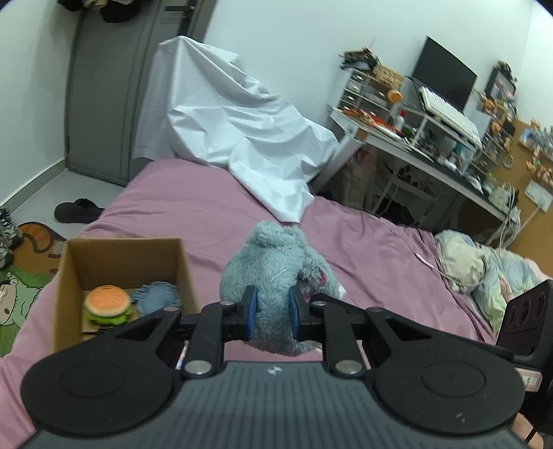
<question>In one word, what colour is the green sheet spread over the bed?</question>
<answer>Pink</answer>
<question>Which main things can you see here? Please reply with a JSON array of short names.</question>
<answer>["bed", "crumpled grey-blue cloth", "open box", "white cloth", "desk", "monitor", "keyboard", "door", "black gripper"]</answer>
<question>How far is the plush burger at pixel x=106, y=304 from me, looking through this camera (mm)? Format: JSON</question>
<answer>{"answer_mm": 250}</answer>
<question>If you measured straight from pixel x=259, y=25 to the cardboard box at pixel x=69, y=276 with a ruler, what would you get (mm)? Format: JSON</question>
<answer>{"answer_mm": 1079}</answer>
<question>distance from camera to the cardboard box at pixel x=69, y=276 (mm)? Format: JSON</question>
<answer>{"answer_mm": 227}</answer>
<question>Compute the depth of the point at pixel x=484, y=269 in camera coordinates. Give it in mm. Format: JSON</question>
<answer>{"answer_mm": 551}</answer>
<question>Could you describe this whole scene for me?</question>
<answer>This is a bedroom seen from above a bed with a pinkish cover, with a black gripper in the foreground. A bundled grey-blue cloth and an open box of items rest on the bed, and a white cloth drapes over its far side. Behind it are a door on the left and a cluttered desk with a monitor and keyboard on the right.</answer>
